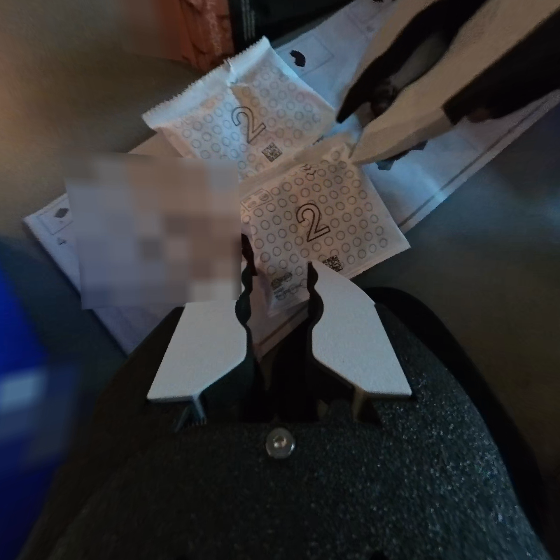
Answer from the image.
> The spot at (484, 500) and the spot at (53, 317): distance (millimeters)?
220 mm
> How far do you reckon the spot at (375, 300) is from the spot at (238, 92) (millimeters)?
174 mm
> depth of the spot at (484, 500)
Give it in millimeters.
45 mm
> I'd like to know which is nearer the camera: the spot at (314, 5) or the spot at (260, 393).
The spot at (260, 393)
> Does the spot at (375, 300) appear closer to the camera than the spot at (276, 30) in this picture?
Yes
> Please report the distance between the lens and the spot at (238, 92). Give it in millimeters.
167 mm
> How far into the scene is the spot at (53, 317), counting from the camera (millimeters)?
156 mm
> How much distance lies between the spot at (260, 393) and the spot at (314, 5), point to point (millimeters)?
294 mm
